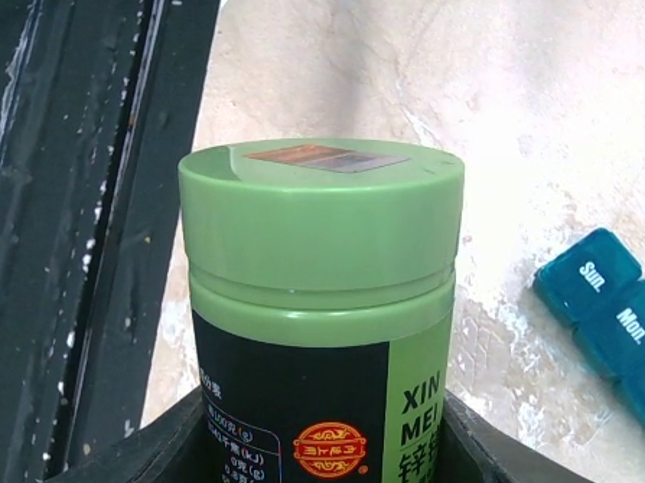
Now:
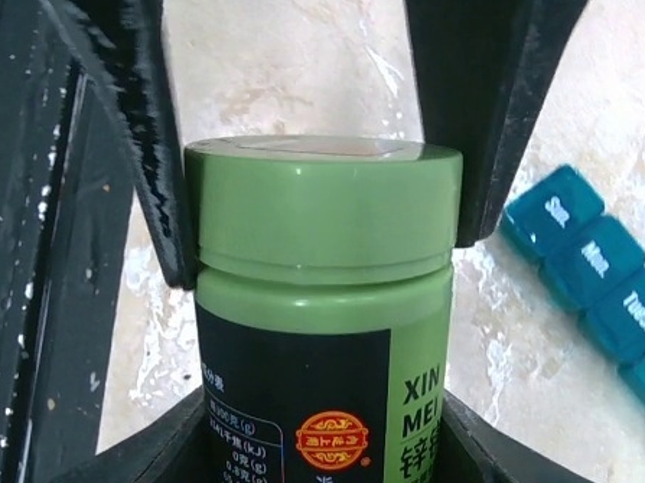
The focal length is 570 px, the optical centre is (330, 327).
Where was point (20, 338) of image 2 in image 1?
[61, 385]
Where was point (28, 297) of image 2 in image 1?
[69, 346]
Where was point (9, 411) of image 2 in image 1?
[46, 456]
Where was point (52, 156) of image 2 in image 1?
[98, 210]
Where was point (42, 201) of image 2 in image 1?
[87, 253]
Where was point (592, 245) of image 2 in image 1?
[628, 311]
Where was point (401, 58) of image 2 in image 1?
[437, 118]
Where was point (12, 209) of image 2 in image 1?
[58, 261]
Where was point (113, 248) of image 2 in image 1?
[151, 299]
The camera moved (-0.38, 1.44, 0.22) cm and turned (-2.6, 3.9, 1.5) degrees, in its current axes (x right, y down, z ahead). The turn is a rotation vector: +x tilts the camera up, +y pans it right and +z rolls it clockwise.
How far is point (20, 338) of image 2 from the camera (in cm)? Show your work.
Same point in image 1: (61, 385)
Lens distortion: small
With the camera's turn undone = (61, 385) rotated by (2.6, -3.9, -1.5) degrees = (14, 368)
Shift in y = 368 - 338 = 30 px
Pixels from centre = 368 - 327 = 41 px
Depth = (focal length · move down - pixels from centre · move ahead) / shift = (570 · 1.44 - 41 · 0.22) / 30 = (820.8 - 9.02) / 30 = 811.78 / 30 = 27.1 cm
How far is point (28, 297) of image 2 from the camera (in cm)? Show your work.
Same point in image 1: (69, 346)
Lens distortion: small
With the camera's turn undone = (69, 346) rotated by (2.6, -3.9, -1.5) degrees = (21, 328)
Shift in y = 328 - 297 = 31 px
Pixels from centre = 328 - 327 = 1 px
Depth = (focal length · move down - pixels from centre · move ahead) / shift = (570 · 1.44 - 1 · 0.22) / 31 = (820.8 - 0.22) / 31 = 820.58 / 31 = 26.5 cm
